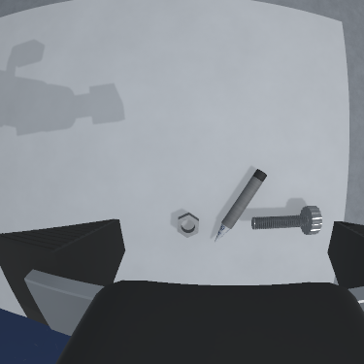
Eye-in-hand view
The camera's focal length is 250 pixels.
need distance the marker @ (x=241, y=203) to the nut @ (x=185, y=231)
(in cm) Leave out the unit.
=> 7.6
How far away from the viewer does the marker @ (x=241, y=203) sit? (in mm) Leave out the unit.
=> 290
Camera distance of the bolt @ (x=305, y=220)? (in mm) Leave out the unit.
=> 280
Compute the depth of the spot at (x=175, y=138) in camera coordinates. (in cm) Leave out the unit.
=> 29.8
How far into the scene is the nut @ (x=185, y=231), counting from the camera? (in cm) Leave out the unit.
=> 30.1
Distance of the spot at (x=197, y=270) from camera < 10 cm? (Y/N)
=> N
